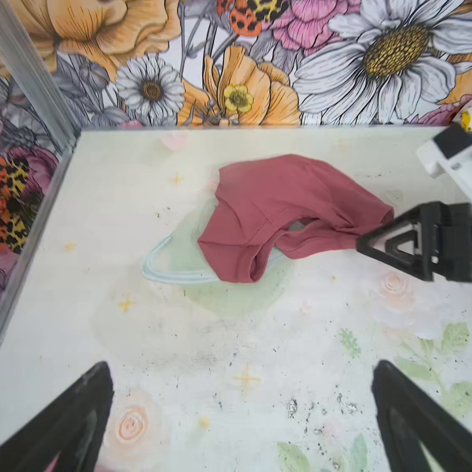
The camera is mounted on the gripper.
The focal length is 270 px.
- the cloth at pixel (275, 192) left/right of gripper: right
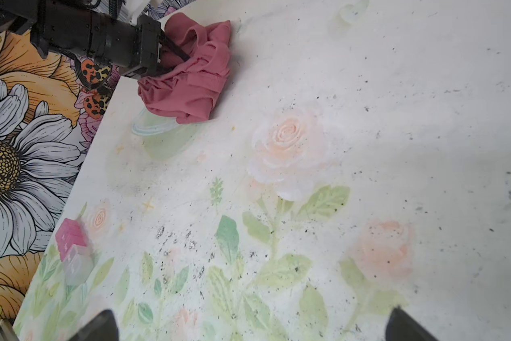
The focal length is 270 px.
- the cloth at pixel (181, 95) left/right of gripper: left
